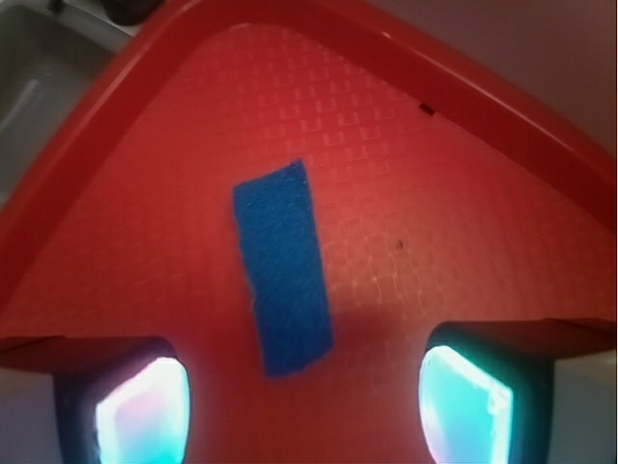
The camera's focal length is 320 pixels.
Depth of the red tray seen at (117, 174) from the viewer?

The red tray seen at (117, 174) sits about 14.8 centimeters away.

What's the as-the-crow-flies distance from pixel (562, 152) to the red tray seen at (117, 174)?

20.0 centimeters

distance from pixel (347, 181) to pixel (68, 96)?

roughly 17.4 centimeters

